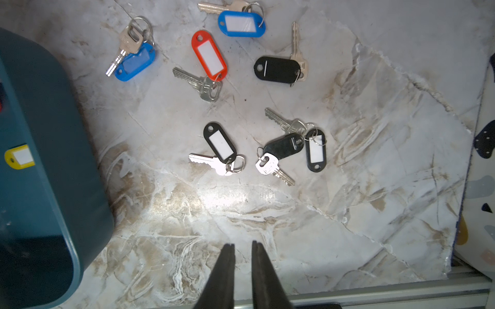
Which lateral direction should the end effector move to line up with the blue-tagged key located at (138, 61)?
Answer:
left
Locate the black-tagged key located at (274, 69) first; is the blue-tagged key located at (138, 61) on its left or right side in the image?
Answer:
left
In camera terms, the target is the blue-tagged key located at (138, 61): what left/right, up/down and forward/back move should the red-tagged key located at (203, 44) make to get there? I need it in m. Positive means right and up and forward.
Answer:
(-0.066, -0.016, 0.000)
